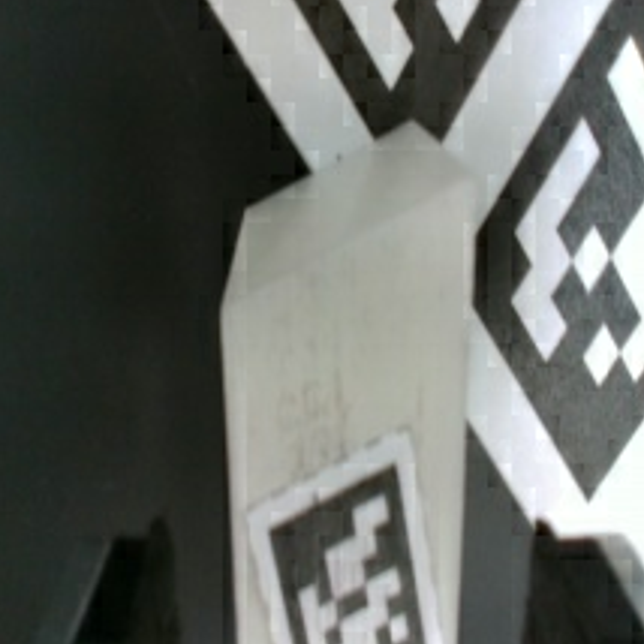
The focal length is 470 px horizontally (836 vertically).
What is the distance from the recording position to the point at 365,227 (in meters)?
0.066

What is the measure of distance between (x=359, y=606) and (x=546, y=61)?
0.229 feet

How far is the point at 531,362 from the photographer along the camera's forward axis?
108mm

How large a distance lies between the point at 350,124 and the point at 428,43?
0.057 feet

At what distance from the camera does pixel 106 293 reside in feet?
0.326

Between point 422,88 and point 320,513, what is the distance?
5.2cm

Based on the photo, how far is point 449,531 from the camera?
2.90 inches

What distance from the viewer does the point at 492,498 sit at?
11.4cm

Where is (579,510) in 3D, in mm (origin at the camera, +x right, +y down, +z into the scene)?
(62, 26, 116)

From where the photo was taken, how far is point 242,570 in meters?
0.073

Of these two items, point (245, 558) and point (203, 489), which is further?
point (203, 489)

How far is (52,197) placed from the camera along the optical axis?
9.5cm

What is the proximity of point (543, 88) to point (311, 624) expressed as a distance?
0.074 m

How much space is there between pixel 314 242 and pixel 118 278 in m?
0.051

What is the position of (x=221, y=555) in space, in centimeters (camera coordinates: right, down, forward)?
(-2.4, 3.1, 11.3)

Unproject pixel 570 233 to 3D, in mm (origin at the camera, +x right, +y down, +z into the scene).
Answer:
(53, -11, 102)

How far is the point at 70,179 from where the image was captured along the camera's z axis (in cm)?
9.5

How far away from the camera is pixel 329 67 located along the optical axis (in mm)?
93

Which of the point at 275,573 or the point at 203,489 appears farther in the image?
the point at 203,489

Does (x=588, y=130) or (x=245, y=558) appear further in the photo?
(x=588, y=130)

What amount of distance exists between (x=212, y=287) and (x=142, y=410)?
2.3cm
